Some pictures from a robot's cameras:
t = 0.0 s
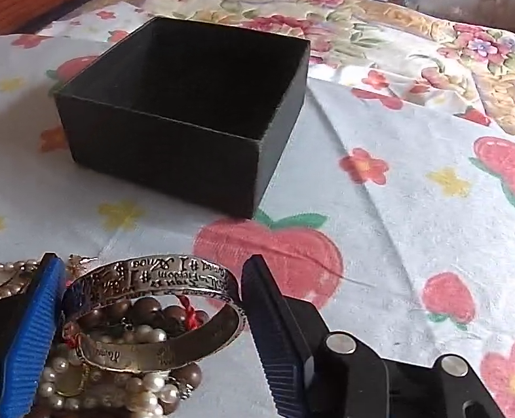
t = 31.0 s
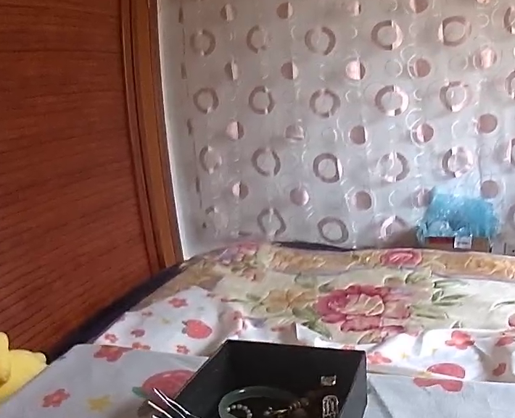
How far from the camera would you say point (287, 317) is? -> 1130 mm.
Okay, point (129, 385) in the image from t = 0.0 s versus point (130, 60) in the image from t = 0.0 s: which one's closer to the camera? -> The nearer one is point (129, 385) in the image from t = 0.0 s.
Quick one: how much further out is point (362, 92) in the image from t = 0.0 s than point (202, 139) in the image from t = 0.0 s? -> It's 137 mm deeper.
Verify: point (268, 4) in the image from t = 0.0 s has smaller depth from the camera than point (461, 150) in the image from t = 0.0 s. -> No.
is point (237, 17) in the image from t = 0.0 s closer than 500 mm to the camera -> No.
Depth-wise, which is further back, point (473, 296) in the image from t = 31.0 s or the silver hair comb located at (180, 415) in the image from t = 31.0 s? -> Probably point (473, 296) in the image from t = 31.0 s.
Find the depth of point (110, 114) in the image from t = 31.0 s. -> It's 1326 mm away.
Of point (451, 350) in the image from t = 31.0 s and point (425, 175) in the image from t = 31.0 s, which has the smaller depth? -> Looks like point (451, 350) in the image from t = 31.0 s.
